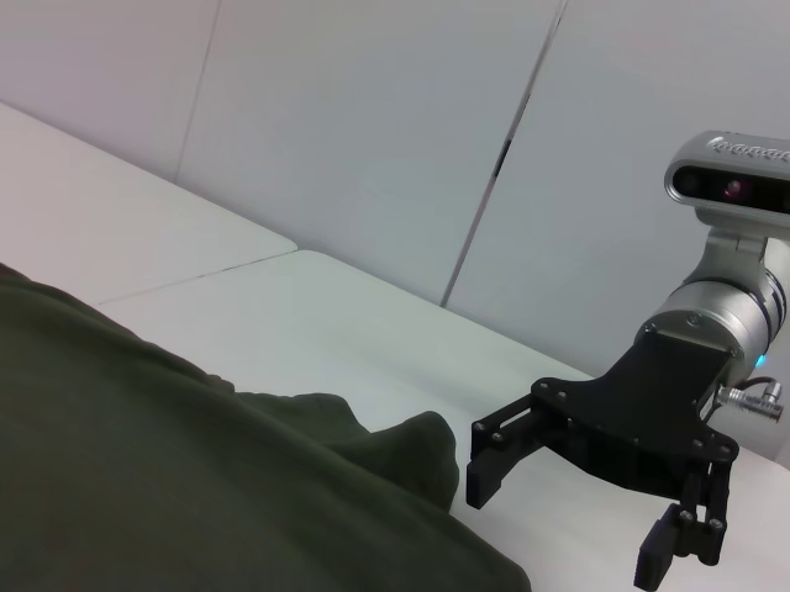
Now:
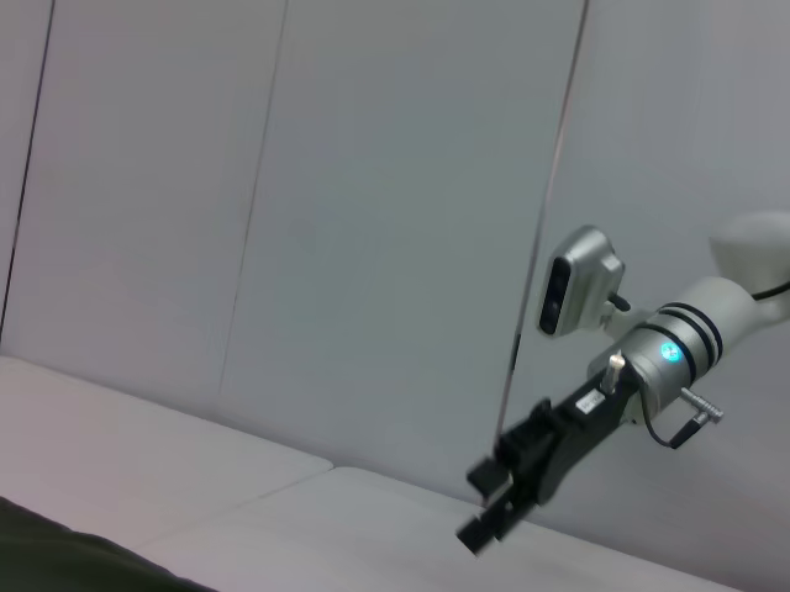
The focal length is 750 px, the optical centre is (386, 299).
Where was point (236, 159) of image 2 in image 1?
out of view
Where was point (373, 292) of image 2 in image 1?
[361, 70]
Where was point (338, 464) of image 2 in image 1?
[302, 247]
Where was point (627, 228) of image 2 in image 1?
[647, 39]
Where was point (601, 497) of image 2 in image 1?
[557, 311]
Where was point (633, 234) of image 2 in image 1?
[652, 47]
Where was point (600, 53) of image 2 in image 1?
out of view
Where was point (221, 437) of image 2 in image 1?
[184, 202]
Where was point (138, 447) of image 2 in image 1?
[97, 200]
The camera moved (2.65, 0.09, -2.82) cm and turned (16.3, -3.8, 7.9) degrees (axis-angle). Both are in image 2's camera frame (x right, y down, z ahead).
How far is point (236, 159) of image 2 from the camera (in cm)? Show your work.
Match in image 1: out of view, so can't triangulate
Estimated depth ≈ 92.9 cm
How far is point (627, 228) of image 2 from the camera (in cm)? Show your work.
Match in image 1: (647, 39)
Lens distortion: small
Corrected for the turn = (647, 39) rotated by (-16.3, 3.8, -7.9) degrees = (663, 223)
Shift in x = 663 − 627 = 36 px
Pixels from centre = 663 − 386 = 277 px
Depth = (focal length × move right − pixels from centre × move ahead) ÷ shift = (750 × 2.65 − 277 × (-2.82)) ÷ 36 = (1987.5 − (-781.14)) ÷ 36 = 2768.64 ÷ 36 = 76.9 cm
